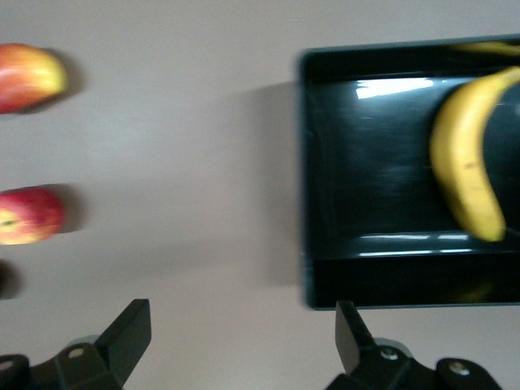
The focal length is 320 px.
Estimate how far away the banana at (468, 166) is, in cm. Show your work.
Real size ≈ 16.6 cm
Endpoints: (463, 229), (477, 78)
Size in pixels = √((477 - 463)² + (229 - 78)²) = 152 px
Distance = focal length × real size / size in pixels = 320 × 16.6 / 152 = 34.9 cm
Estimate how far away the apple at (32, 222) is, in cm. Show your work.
Real size ≈ 6.6 cm
Endpoints: (32, 187), (32, 242)
Size in pixels = 242 - 187 = 55 px
Distance = focal length × real size / size in pixels = 320 × 6.6 / 55 = 38.4 cm
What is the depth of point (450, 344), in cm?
43.0
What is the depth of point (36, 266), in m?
0.434
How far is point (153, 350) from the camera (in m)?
0.457
